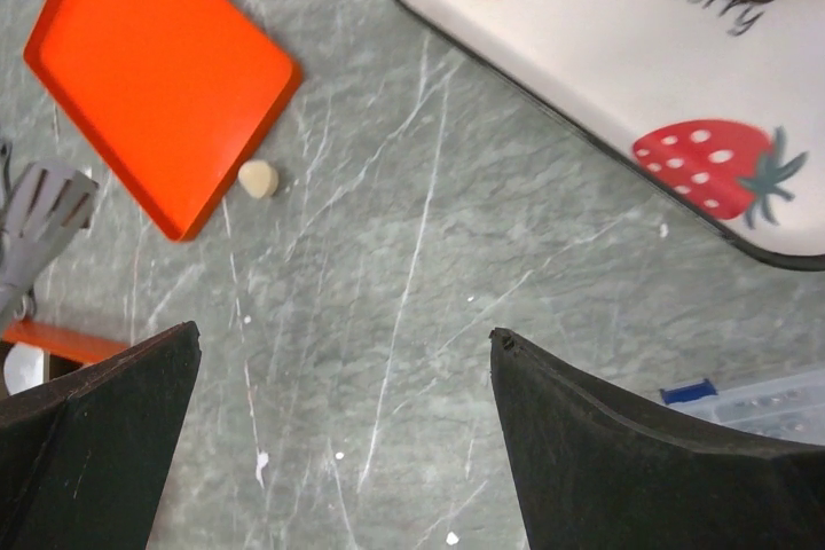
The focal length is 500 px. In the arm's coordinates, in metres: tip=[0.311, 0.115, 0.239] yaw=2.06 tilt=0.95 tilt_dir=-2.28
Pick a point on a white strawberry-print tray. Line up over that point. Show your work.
White strawberry-print tray: at (692, 79)
Where the gripper would land: (499, 296)
Gap right in the image ≈ 0.116 m
Gap up in the image ≈ 0.133 m
Image right, in the arm's axes = (cos(yaw), sin(yaw)) = (cos(2.06), sin(2.06)) = (-0.470, 0.883)
Image up, in the arm's axes = (-sin(yaw), cos(yaw)) = (-0.883, -0.470)
Move = gap right × image right + gap up × image up = 0.116 × (-0.470, 0.883) + 0.133 × (-0.883, -0.470) = (-0.172, 0.040) m
New position = tip + move = (0.311, 0.115) + (-0.172, 0.040) = (0.139, 0.155) m
Length of the move = √((-0.172)² + 0.040²) = 0.177 m
Lined up before moving (within 0.02 m)? 0.177 ≥ 0.02, so no
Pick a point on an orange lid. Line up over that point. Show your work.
Orange lid: at (173, 83)
Where the gripper would land: (499, 296)
Gap right in the image ≈ -0.305 m
Gap up in the image ≈ 0.198 m
Image right, in the arm's axes = (cos(yaw), sin(yaw)) = (cos(2.06), sin(2.06)) = (-0.470, 0.883)
Image up, in the arm's axes = (-sin(yaw), cos(yaw)) = (-0.883, -0.470)
Move = gap right × image right + gap up × image up = -0.305 × (-0.470, 0.883) + 0.198 × (-0.883, -0.470) = (-0.031, -0.362) m
New position = tip + move = (0.311, 0.115) + (-0.031, -0.362) = (0.280, -0.247) m
Length of the move = √((-0.031)² + (-0.362)²) = 0.363 m
Lined up before moving (within 0.02 m)? 0.363 ≥ 0.02, so no
